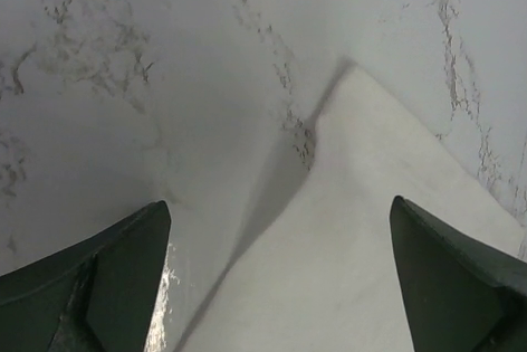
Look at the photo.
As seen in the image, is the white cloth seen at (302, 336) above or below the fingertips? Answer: below
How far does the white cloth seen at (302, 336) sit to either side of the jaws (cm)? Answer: 1.1 to the right
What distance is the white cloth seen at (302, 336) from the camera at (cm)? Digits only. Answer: 19.8
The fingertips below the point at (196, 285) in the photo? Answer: no
